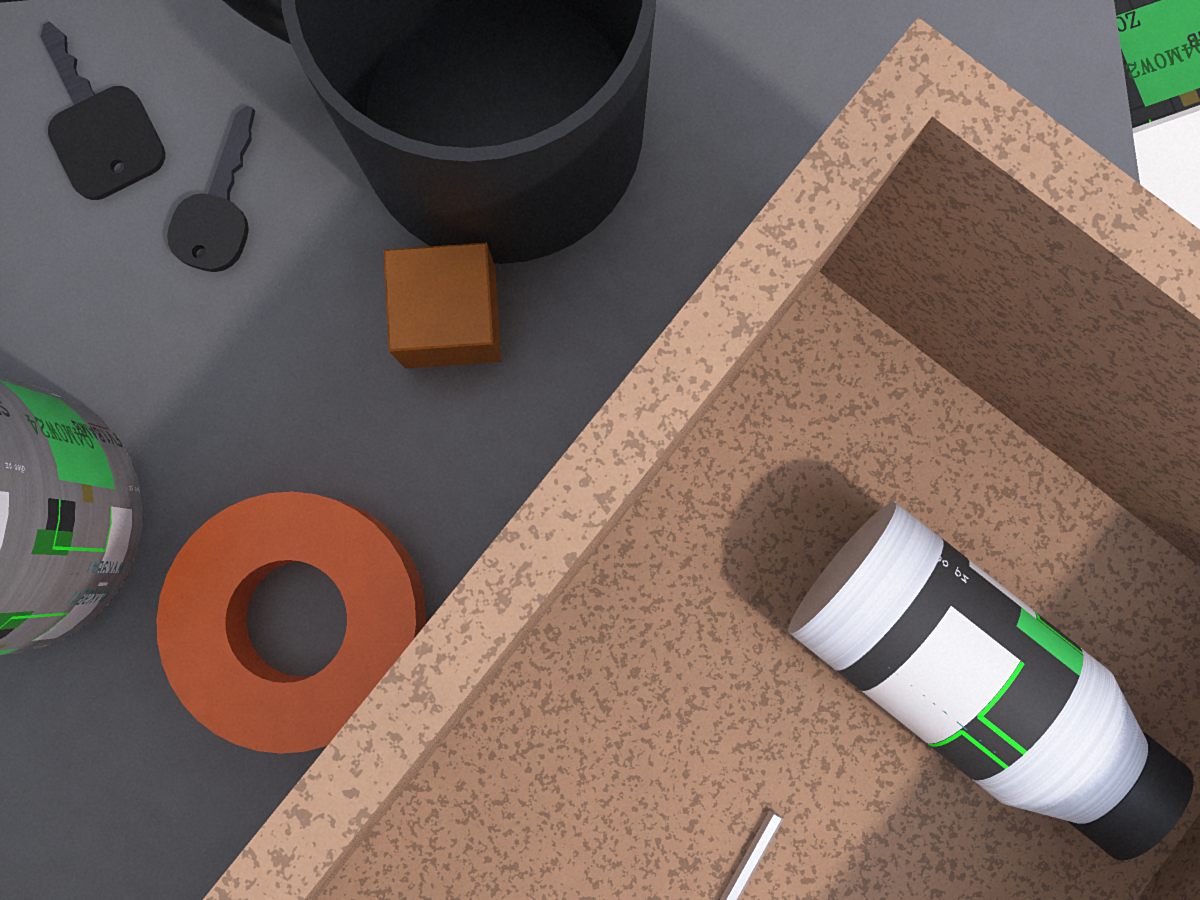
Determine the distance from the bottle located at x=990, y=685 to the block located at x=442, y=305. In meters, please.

0.167 meters.

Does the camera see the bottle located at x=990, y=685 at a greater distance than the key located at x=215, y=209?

No.

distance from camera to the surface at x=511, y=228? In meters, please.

0.312 meters.

